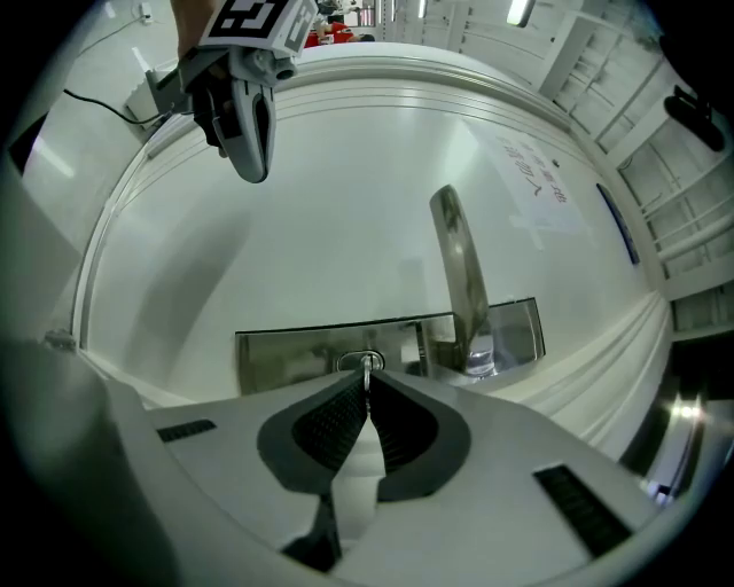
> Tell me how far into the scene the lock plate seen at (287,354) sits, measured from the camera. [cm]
about 14.8 centimetres
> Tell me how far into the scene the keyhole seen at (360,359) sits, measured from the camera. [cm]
about 14.5 centimetres
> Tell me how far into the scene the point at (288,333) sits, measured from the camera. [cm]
about 15.6 centimetres
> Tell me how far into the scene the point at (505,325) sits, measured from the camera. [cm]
about 15.5 centimetres
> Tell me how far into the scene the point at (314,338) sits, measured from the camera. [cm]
about 15.2 centimetres
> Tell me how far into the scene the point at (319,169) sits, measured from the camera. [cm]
about 21.5 centimetres
